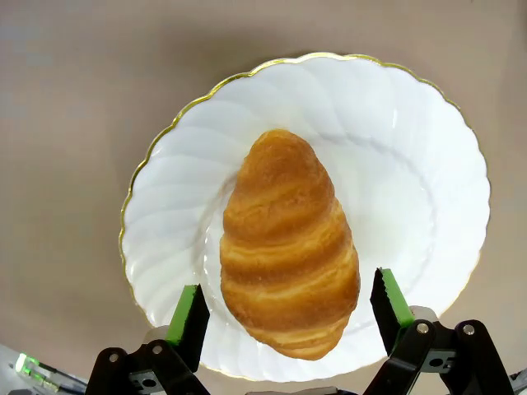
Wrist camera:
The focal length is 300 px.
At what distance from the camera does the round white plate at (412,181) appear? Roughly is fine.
14 centimetres
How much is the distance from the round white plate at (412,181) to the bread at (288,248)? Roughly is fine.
8 centimetres
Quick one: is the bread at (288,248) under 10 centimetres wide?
yes
